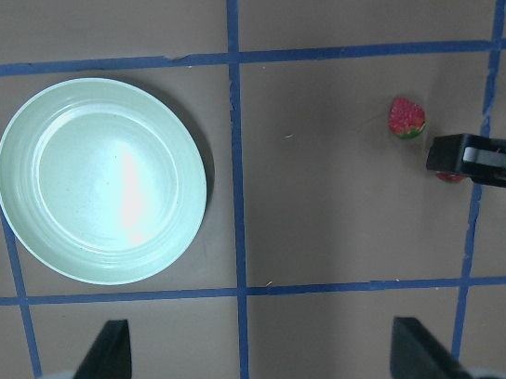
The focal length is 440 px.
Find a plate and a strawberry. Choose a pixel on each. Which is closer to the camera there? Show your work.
Plate: at (102, 186), depth ≈ 43.0 cm
Strawberry: at (406, 116), depth ≈ 39.0 cm
Compare the depths: 39.0 < 43.0
Closer to the camera: strawberry
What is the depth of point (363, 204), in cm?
44.0
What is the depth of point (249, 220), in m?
0.45
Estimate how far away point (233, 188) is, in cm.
43.5
